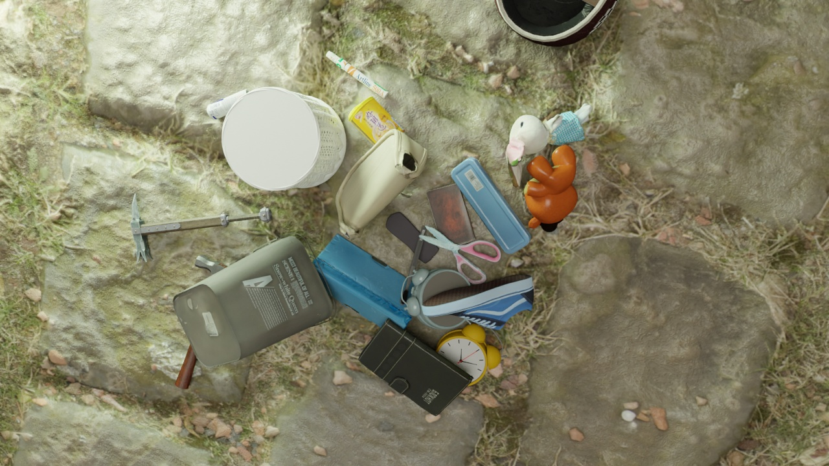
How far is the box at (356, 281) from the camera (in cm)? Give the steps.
Edge pixels: (315, 258), (411, 319)
Real span across the view ~ 23.6 cm
Apparent span = sqrt((411 - 315)**2 + (319 - 258)**2) = 114 px
Focal length ~ 590 px
Distance from the camera = focal length * real span / apparent span = 590 * 23.6 / 114 = 122.1 cm
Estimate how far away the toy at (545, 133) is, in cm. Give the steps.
Edge pixels: (508, 165), (590, 104)
Real span across the view ~ 19.4 cm
Apparent span = sqrt((590 - 508)**2 + (165 - 104)**2) = 102 px
Distance from the camera = focal length * real span / apparent span = 590 * 19.4 / 102 = 112.2 cm
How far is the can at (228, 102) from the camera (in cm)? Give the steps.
Edge pixels: (206, 109), (247, 91)
Real span across the view ~ 9.3 cm
Apparent span = sqrt((247 - 206)**2 + (109 - 91)**2) = 45 px
Distance from the camera = focal length * real span / apparent span = 590 * 9.3 / 45 = 121.9 cm
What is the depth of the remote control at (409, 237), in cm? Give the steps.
Edge pixels: (389, 215), (433, 257)
Real span across the view ~ 12.5 cm
Apparent span = sqrt((433 - 389)**2 + (257 - 215)**2) = 61 px
Distance from the camera = focal length * real span / apparent span = 590 * 12.5 / 61 = 120.9 cm
